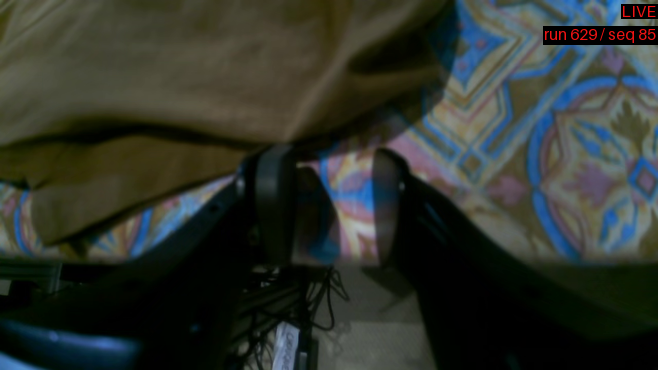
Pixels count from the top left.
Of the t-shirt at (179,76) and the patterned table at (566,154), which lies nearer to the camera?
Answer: the patterned table
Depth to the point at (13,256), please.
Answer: 150mm
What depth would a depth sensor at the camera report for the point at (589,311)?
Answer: 49mm
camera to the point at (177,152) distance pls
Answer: 136mm
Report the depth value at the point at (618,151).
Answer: 109mm
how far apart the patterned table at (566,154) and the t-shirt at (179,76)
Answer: 172mm
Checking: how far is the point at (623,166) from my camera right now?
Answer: 108mm
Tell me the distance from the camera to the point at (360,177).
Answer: 124mm
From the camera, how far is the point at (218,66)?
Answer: 131mm
